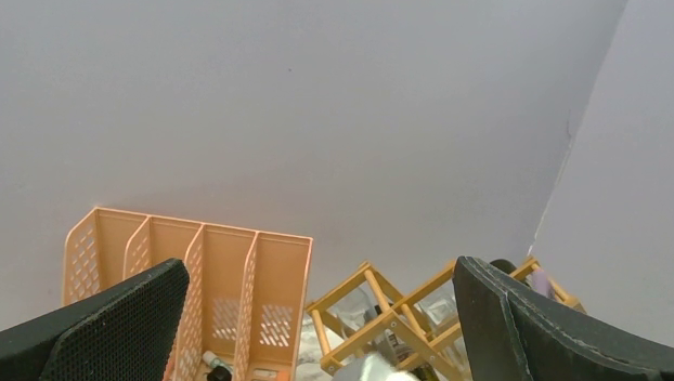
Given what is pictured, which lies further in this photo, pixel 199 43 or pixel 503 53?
pixel 503 53

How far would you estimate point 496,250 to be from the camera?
106.3 cm

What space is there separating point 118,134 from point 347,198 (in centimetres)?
38.4

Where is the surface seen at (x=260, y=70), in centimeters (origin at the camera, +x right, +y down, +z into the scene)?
(-11.0, -17.2, 68.6)

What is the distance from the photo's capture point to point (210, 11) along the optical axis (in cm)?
62.8

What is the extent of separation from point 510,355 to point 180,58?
0.63 metres

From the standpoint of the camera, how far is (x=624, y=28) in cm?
86.7

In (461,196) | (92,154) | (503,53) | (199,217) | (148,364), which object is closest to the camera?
(148,364)

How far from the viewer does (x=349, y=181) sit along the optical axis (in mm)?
828

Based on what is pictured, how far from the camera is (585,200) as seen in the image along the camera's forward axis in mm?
958

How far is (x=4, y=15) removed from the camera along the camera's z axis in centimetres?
55.5

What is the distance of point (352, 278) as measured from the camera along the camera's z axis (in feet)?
2.31

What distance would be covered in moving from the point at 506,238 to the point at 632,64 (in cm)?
42.4

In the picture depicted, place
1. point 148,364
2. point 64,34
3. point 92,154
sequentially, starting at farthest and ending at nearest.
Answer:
point 92,154
point 64,34
point 148,364

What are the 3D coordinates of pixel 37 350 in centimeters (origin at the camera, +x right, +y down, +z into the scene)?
(-5.0, 2.6, 7.7)

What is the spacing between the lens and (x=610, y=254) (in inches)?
35.74

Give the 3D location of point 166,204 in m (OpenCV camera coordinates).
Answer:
(-0.263, 0.021, 0.727)

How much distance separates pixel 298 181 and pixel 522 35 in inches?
18.21

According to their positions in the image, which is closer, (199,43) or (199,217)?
(199,43)

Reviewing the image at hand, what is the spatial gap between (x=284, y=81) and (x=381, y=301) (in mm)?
350

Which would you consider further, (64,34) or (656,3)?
(656,3)

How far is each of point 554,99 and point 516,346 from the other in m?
0.92

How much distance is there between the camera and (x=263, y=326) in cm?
76.6
